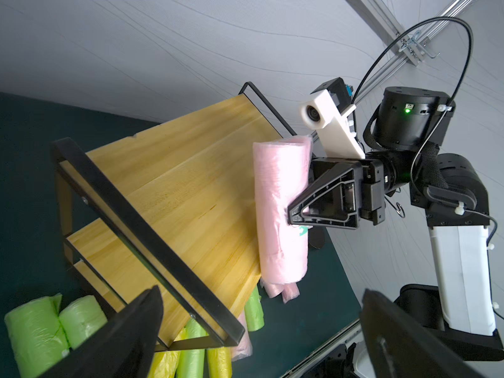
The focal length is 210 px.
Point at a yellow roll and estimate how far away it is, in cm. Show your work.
Position in the image: (218, 356)
Edges: (208, 363), (231, 362)
Apparent span = sqrt((231 - 208)^2 + (363 - 362)^2) = 23 px
Physical span: about 4.6 cm
Depth = focal length * physical span / apparent span = 210 * 4.6 / 23 = 42.0 cm
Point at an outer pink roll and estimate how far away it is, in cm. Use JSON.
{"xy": [281, 158], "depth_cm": 20.4}
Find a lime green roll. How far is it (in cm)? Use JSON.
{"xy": [36, 332], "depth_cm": 30.9}
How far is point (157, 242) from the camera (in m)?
0.166
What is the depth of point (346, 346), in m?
0.670
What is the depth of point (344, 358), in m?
0.597
